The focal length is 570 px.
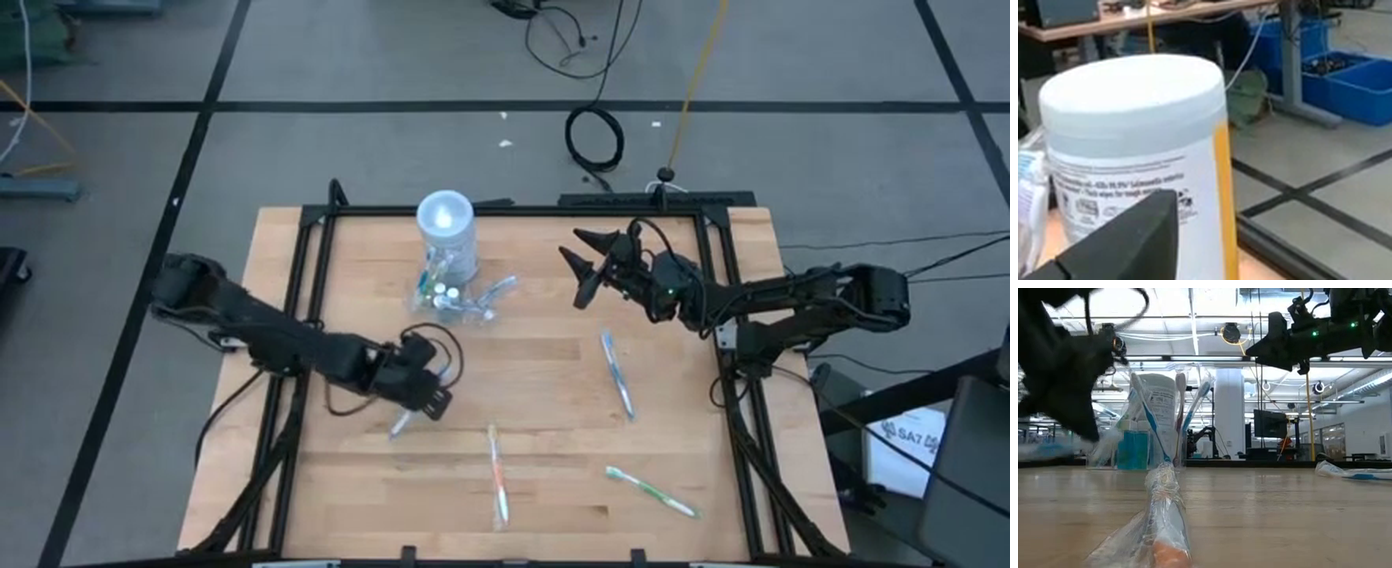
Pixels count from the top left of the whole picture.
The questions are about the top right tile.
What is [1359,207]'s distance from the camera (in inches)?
89.47

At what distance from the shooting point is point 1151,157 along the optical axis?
294 mm

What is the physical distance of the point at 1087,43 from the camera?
243.2 cm

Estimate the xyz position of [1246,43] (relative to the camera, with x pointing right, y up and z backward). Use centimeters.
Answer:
(25.0, 57.8, -335.6)

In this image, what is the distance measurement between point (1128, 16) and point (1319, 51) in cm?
165.9

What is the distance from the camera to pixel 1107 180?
29.7cm

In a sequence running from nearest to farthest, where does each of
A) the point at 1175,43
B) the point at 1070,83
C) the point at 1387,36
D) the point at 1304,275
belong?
the point at 1070,83 → the point at 1304,275 → the point at 1175,43 → the point at 1387,36

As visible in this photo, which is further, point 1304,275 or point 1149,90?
point 1304,275

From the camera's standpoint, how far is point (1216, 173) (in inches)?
12.50

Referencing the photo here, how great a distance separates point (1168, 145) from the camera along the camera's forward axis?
0.294 meters

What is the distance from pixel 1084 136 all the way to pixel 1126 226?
0.691 ft

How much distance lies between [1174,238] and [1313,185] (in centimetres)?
242.6

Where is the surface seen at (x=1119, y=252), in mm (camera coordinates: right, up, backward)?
(-11, -15, -78)

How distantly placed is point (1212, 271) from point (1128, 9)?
2.127m

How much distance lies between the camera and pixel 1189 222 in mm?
313

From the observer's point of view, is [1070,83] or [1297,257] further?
[1297,257]

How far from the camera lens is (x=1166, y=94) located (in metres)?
0.294

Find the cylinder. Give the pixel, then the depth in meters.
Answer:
(1198,245), 0.321 meters
